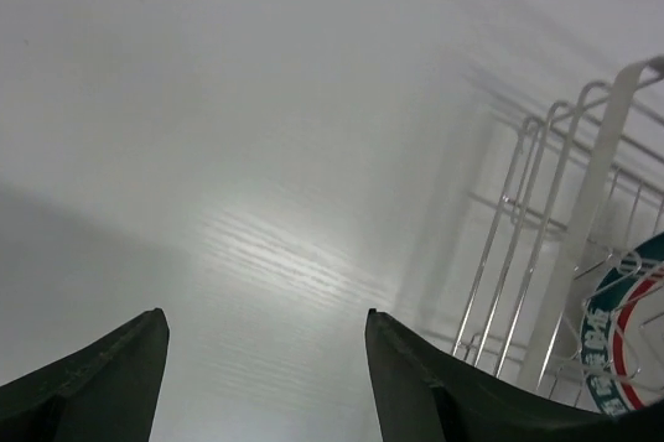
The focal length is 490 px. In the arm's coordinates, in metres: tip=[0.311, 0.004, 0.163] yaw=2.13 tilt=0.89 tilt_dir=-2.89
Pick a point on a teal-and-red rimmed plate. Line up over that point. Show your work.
Teal-and-red rimmed plate: pixel (628, 323)
Spot straight below the gripper: (186, 283)
Gap right in the image ≈ 0.349 m
Gap up in the image ≈ -0.044 m
Image right, in the arm's axes = (cos(yaw), sin(yaw)) = (cos(2.13), sin(2.13)) = (-0.531, 0.848)
Image up, in the arm's axes = (-sin(yaw), cos(yaw)) = (-0.848, -0.531)
Move = gap right × image right + gap up × image up = 0.349 × (-0.531, 0.848) + (-0.044) × (-0.848, -0.531) = (-0.148, 0.319) m
New position = tip + move = (0.311, 0.004) + (-0.148, 0.319) = (0.163, 0.323) m
Distance to move = √((-0.148)² + 0.319²) = 0.352 m
Already lined up (within 0.02 m)? 0.352 ≥ 0.02, so no
